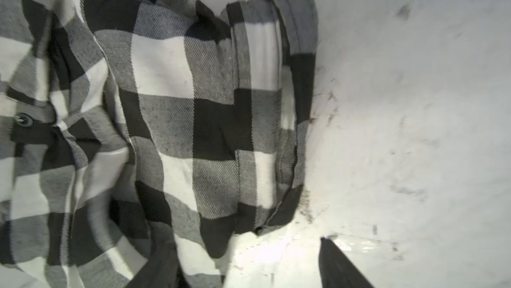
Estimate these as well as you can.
Operator: If the gripper swept sideways toward the black button at (24, 119), which of its sides, left or right, would the gripper reach last, as seen from the camera?
Robot: left
Operator: To slide the black button at (24, 119) away from the centre of the photo, which side of it should I push, left or right?
Robot: right
